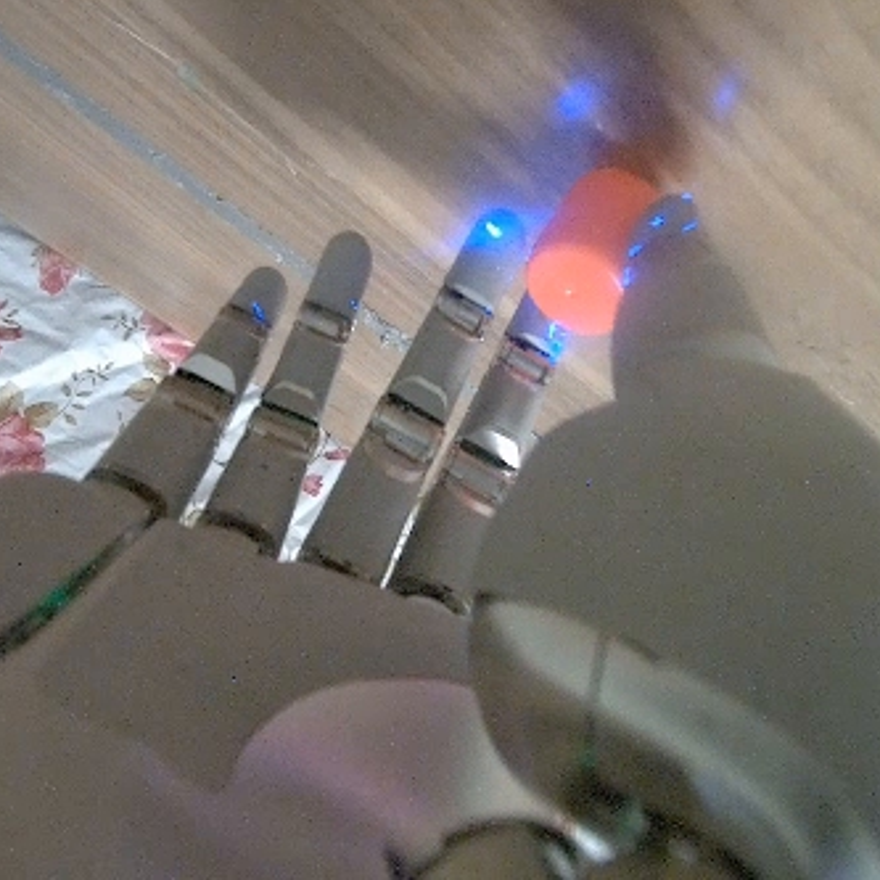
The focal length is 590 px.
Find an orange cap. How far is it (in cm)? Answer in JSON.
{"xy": [580, 257], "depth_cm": 12.6}
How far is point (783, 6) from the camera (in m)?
0.101
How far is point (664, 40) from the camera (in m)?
0.114
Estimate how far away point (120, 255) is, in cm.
39.2
